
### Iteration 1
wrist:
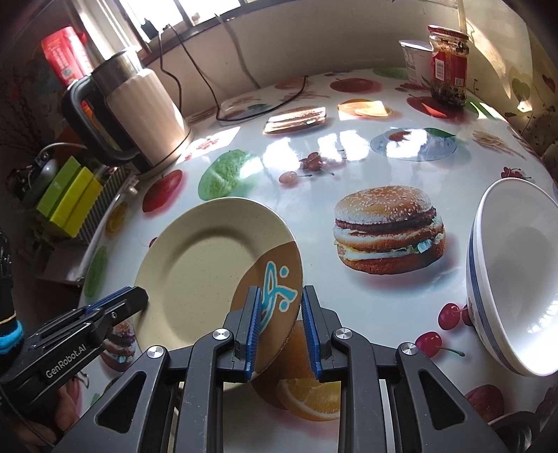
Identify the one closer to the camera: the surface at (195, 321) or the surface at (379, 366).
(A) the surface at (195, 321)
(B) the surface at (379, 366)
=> B

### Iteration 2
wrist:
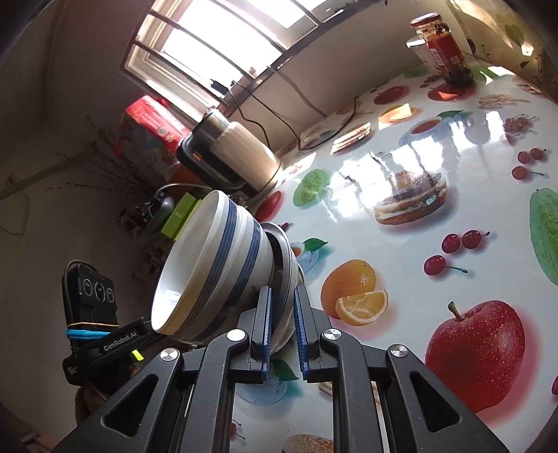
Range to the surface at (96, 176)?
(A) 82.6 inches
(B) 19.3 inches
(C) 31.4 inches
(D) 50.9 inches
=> C
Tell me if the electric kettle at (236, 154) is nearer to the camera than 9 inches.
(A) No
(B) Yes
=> A
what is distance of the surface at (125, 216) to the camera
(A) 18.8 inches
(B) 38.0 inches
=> B
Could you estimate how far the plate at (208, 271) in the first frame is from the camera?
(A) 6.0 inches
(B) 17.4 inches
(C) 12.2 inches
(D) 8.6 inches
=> A
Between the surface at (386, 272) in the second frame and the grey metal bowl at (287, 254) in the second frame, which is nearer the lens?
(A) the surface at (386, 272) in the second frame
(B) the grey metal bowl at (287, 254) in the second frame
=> B
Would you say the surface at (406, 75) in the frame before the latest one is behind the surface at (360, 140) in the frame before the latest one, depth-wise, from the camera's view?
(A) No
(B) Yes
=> B
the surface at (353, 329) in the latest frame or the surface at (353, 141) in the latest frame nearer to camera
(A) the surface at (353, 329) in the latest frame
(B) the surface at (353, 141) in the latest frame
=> A
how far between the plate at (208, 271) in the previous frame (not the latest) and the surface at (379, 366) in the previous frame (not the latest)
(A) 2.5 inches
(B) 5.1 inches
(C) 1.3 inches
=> B
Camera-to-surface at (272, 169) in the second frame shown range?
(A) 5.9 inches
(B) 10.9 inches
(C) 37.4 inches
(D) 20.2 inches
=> D
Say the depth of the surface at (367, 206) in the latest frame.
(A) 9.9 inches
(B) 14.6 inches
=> A
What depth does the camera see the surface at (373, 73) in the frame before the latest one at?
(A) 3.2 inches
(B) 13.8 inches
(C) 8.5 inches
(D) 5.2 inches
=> B
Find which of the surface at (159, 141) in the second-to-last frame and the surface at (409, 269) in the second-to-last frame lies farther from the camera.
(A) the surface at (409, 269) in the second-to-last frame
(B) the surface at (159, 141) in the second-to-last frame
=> B
